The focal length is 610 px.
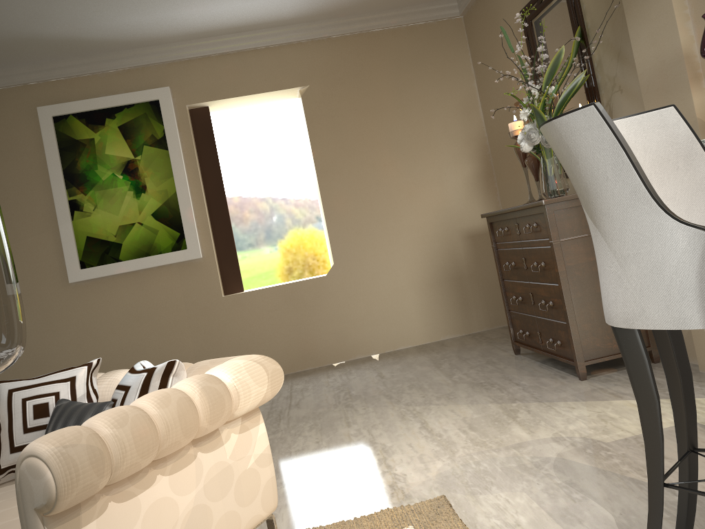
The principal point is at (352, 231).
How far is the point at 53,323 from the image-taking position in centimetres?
401

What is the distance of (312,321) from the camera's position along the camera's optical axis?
422 cm

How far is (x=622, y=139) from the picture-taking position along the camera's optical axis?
1038 mm

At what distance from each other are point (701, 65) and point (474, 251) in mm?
2309

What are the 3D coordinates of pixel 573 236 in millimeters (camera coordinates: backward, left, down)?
(-2700, -980, 21)

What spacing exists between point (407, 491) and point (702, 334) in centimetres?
139

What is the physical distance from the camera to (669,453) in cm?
178

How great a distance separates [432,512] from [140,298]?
2.93 meters

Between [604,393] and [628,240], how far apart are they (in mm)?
1603

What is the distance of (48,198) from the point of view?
4050 mm

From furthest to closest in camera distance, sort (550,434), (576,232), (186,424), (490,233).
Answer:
(490,233) → (576,232) → (550,434) → (186,424)

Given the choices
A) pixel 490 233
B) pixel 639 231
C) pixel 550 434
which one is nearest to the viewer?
pixel 639 231

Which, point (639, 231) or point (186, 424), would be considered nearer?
point (639, 231)

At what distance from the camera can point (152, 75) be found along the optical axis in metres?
4.17

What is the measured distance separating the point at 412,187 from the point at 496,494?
2.81 metres

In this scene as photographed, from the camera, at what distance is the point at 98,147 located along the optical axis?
160 inches

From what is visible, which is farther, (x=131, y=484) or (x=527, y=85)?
(x=527, y=85)

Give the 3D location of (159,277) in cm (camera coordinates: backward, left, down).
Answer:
(-411, 130, 31)

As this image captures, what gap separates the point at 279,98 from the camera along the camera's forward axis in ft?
14.7

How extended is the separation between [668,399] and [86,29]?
3.63 meters

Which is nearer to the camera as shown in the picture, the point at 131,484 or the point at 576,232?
the point at 131,484

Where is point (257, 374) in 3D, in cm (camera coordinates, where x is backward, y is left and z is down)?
(-148, 23, 34)

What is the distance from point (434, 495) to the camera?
181cm
